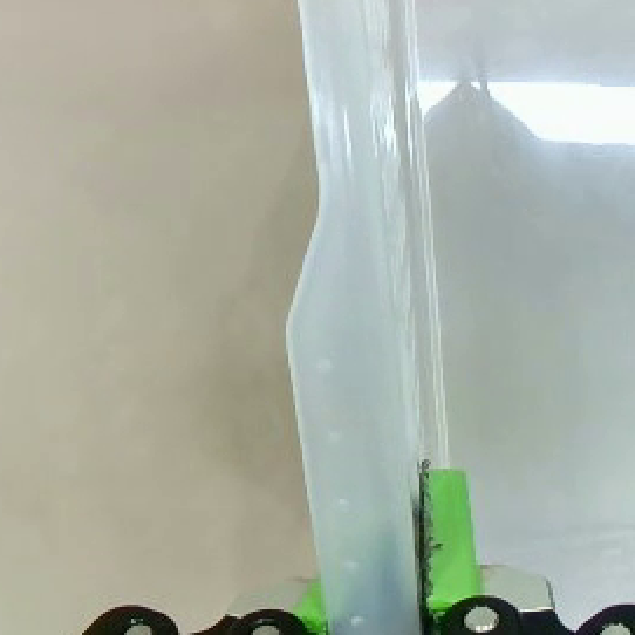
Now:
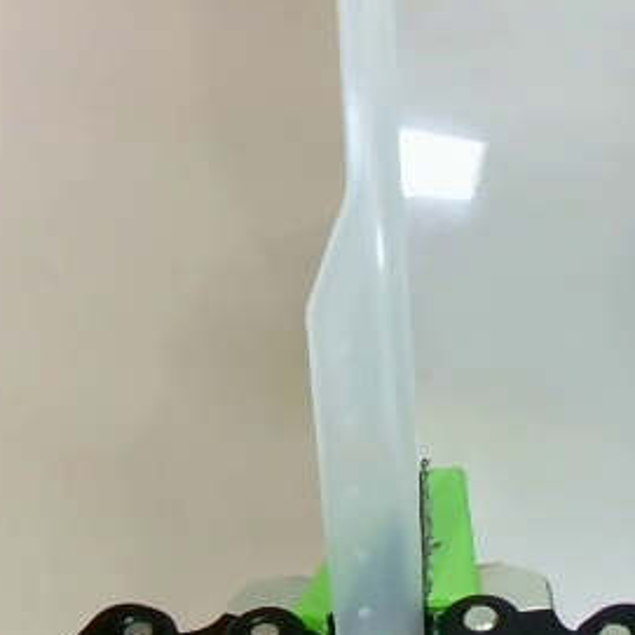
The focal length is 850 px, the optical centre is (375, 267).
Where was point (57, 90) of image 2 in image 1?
out of view
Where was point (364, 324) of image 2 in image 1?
moved
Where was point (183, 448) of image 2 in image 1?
out of view
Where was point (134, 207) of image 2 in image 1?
out of view
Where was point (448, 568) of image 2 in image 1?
moved
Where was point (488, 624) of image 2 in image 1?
on the gripper
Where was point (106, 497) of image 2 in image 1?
out of view
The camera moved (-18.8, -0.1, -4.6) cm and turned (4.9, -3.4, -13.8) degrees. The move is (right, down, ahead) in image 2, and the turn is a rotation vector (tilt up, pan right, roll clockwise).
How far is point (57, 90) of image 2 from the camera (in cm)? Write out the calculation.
Match in image 1: out of view, so can't triangulate
Estimated depth ≈ 26.7 cm
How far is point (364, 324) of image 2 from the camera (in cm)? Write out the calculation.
Match in image 1: it moved, so can't triangulate
Estimated depth ≈ 11.8 cm
